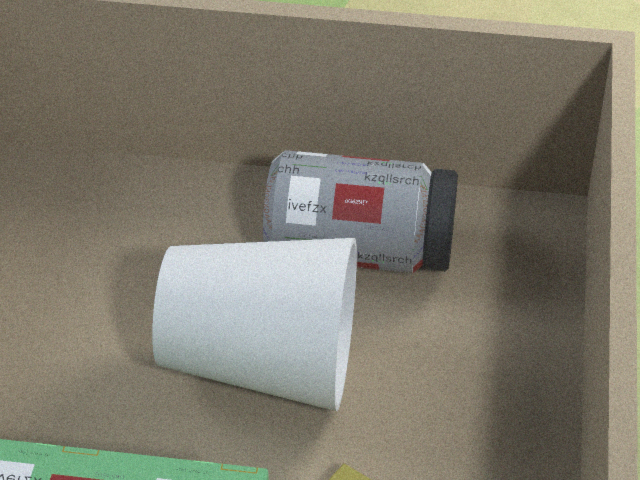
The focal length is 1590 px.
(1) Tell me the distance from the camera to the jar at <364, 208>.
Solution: In camera coordinates, the jar at <364, 208> has a depth of 88.3 centimeters.
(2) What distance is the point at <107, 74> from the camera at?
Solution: The point at <107, 74> has a depth from the camera of 95.6 centimeters.
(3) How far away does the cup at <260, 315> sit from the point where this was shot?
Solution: In camera coordinates, the cup at <260, 315> has a depth of 79.9 centimeters.
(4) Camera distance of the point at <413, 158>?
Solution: The image puts the point at <413, 158> at a depth of 96.9 centimeters.
